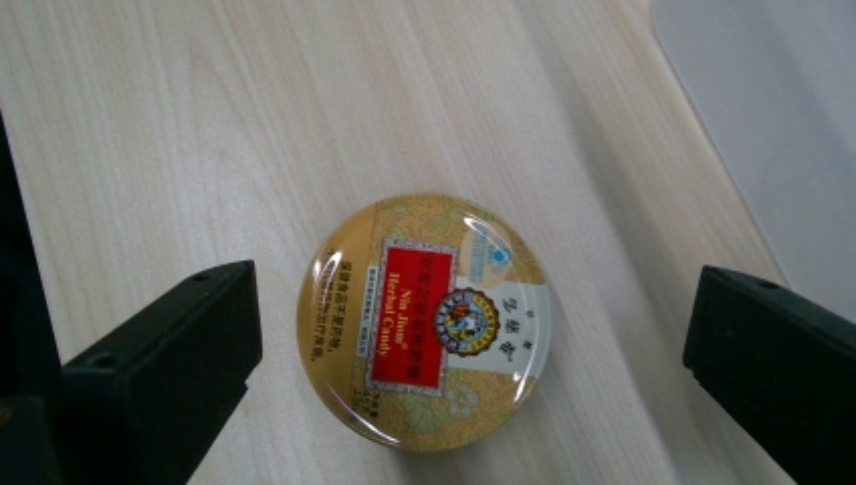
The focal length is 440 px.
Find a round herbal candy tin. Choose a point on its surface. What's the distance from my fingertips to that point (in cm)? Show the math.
Where the fingertips would meet: at (462, 267), depth ~ 11.2 cm
Round herbal candy tin: at (426, 318), depth ~ 12.0 cm
Ahead = object depth - fingertip depth = 12.0 - 11.2 = 0.8 cm
Right of the fingertips ~ -0.9 cm
Down from the fingertips ~ 1.4 cm
Straight-line distance = sqrt(ahead**2 + right**2 + down**2) = sqrt(0.8**2 + (-0.9)**2 + 1.4**2) = 1.8 cm
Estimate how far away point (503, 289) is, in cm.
12.1
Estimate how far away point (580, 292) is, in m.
0.145
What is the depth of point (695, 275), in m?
0.147
